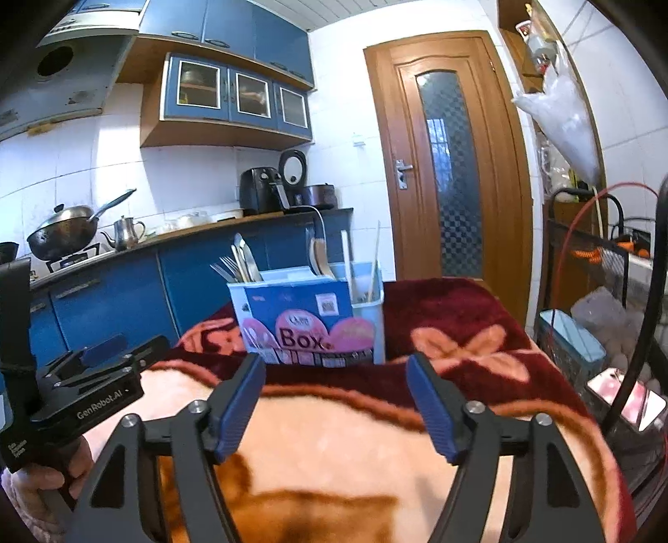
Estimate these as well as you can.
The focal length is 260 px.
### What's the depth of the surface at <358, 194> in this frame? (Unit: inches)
61.9 inches.

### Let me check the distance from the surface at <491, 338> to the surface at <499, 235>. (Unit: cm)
120.3 centimetres.

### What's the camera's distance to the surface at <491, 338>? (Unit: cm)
30.0 centimetres.

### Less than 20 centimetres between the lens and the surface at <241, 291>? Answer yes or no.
No.

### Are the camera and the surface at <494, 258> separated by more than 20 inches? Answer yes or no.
Yes.

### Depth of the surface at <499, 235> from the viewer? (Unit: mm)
1200 millimetres.

